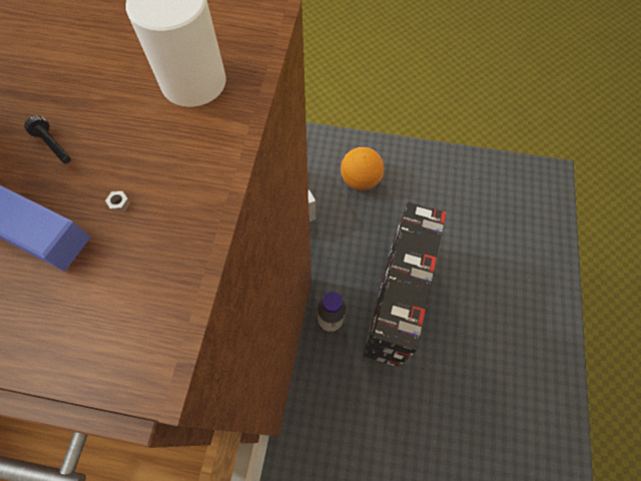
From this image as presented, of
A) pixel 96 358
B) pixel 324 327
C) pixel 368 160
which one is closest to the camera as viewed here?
pixel 96 358

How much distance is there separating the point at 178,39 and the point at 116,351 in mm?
153

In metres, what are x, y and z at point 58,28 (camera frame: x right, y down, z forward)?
(-0.169, -0.136, 0.294)

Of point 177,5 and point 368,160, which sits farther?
point 368,160

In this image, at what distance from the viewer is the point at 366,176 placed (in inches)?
33.79

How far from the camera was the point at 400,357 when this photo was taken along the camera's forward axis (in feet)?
2.323

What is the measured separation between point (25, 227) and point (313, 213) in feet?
2.189

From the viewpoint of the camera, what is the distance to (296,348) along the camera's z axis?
2.569 feet

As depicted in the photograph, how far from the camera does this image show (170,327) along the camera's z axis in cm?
21.7

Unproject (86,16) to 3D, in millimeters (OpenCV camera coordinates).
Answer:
(-153, -146, 298)

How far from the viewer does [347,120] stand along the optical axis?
1.962m

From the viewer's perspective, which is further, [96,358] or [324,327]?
[324,327]

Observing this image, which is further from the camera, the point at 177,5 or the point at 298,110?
the point at 298,110

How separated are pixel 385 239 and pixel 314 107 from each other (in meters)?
1.262

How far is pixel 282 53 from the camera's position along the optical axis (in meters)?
0.286

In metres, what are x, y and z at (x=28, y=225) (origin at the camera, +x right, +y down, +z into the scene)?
(-0.137, -0.007, 0.214)

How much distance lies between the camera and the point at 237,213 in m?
0.241

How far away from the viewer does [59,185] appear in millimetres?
247

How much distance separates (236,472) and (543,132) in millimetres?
1835

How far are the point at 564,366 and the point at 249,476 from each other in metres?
0.551

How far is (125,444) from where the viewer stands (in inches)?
17.97

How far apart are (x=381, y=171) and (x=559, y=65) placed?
1706mm

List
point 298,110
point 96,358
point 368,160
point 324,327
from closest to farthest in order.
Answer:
point 96,358, point 298,110, point 324,327, point 368,160
